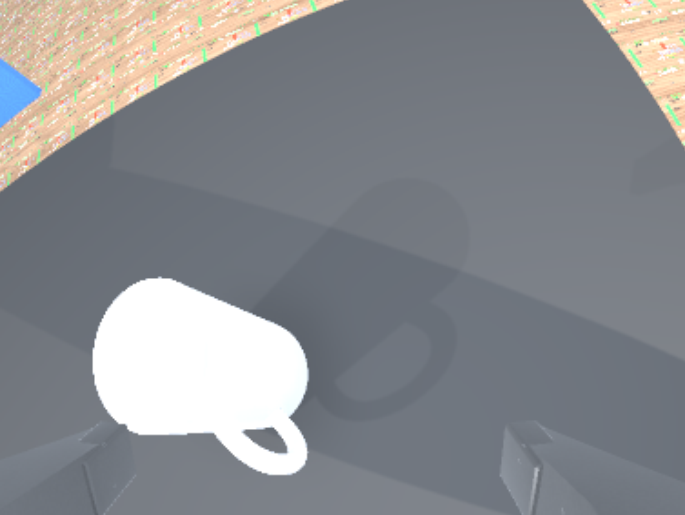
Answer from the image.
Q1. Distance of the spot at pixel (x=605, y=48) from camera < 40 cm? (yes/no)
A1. yes

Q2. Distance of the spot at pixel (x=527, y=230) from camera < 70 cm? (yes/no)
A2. yes

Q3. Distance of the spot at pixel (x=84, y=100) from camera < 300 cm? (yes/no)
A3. yes

